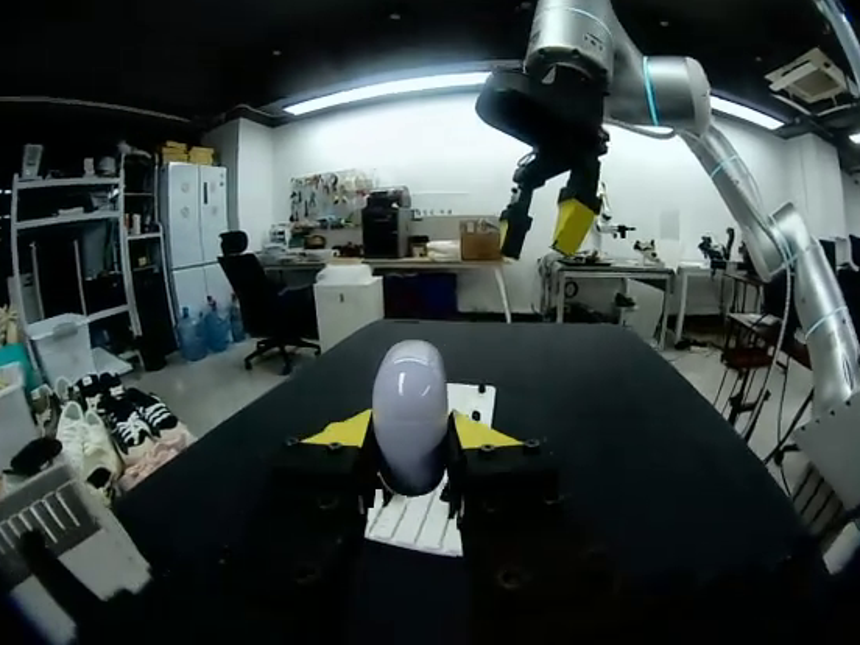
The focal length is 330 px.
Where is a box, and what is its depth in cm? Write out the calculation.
Location: (479, 232)
Opposite edges: (480, 220), (480, 259)
Size in the image = 259 - 220 = 39 px
Real size ≈ 31.5 cm
Distance = focal length × real size / size in the image = 330 × 31.5 / 39 = 266.5 cm
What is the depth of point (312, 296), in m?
2.582
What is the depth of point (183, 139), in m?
3.065
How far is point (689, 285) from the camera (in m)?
2.566
